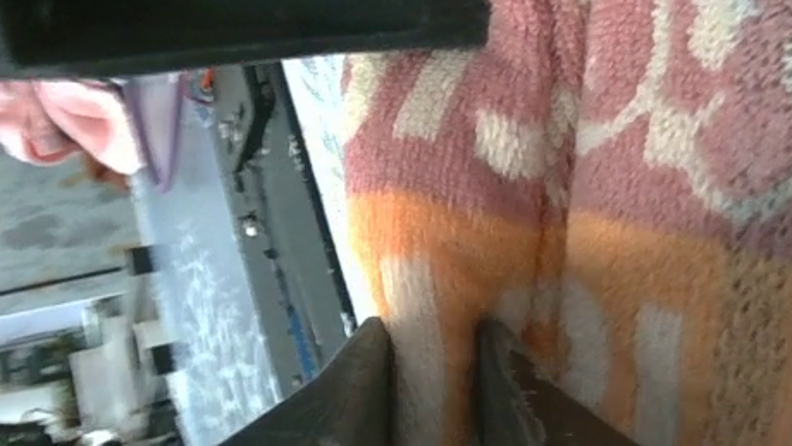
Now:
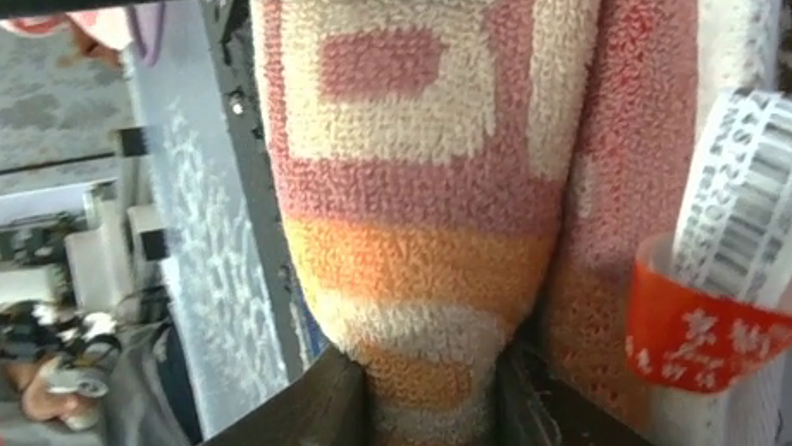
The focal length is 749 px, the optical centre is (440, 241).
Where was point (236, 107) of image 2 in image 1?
[249, 230]
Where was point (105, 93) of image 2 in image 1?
[107, 211]
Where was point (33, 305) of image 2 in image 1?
[40, 418]
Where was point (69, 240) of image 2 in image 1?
[74, 357]
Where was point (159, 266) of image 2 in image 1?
[166, 380]
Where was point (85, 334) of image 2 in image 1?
out of view
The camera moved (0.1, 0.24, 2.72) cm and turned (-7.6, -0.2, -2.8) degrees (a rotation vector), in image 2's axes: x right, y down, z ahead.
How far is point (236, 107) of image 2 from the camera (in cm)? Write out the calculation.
In image 1: (249, 230)
Lens distortion: small
With the camera's turn undone = (249, 230) rotated by (7.6, 0.2, 2.8) degrees = (253, 121)
Shift in x = 253 − 236 = 17 px
Pixels from centre = 253 − 440 = -187 px
Depth = (focal length × move right − pixels from centre × move ahead) / shift = (749 × 0.1 − (-187) × 2.72) / 17 = (74.9 − (-508.64)) / 17 = 583.54 / 17 = 34.3 cm
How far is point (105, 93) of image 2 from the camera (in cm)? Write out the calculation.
In image 1: (107, 211)
Lens distortion: small
With the camera's turn undone = (107, 211) rotated by (7.6, 0.2, 2.8) degrees = (109, 94)
Shift in x = 109 − 105 = 4 px, too small to triangulate
Estimated depth ≈ 207.8 cm
